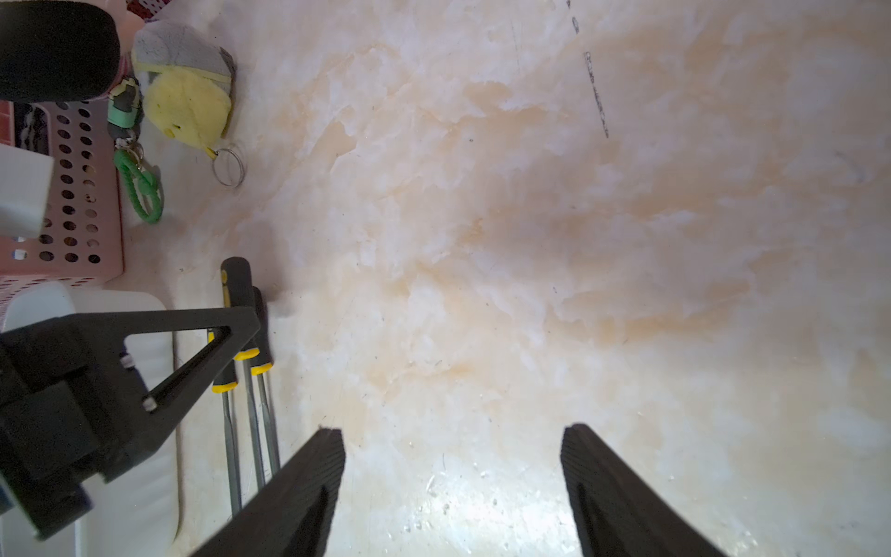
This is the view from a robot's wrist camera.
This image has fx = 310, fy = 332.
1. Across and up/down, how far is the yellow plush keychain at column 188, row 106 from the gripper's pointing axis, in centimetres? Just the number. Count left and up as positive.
(20, 9)
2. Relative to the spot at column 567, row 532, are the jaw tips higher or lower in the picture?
higher
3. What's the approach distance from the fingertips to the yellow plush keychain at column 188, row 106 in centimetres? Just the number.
20
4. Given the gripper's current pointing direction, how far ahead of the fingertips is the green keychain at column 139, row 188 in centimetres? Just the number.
25
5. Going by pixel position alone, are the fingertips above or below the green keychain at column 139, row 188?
below
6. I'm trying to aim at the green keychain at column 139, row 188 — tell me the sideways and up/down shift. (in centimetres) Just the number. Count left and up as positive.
(31, 2)
